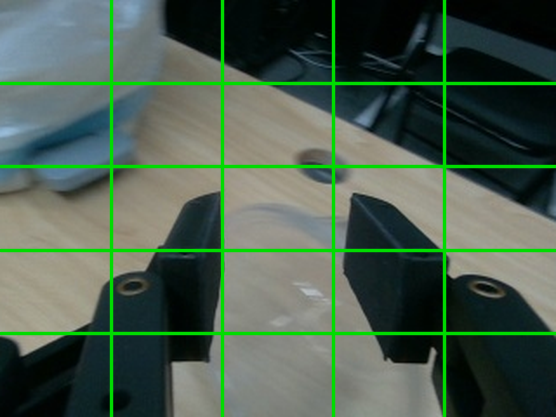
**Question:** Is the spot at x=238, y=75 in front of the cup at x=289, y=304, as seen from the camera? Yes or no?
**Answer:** No

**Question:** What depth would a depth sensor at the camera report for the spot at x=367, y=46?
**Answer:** About 153.6 centimetres

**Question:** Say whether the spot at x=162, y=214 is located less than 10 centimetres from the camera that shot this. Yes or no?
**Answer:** No

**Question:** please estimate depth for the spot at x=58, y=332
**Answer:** About 19.8 centimetres

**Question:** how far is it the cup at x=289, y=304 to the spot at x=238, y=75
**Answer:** About 29.6 centimetres

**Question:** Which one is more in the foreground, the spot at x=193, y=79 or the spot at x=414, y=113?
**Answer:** The spot at x=193, y=79

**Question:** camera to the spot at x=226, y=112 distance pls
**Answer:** About 37.9 centimetres

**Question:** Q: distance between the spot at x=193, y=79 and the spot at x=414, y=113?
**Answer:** About 141.2 centimetres

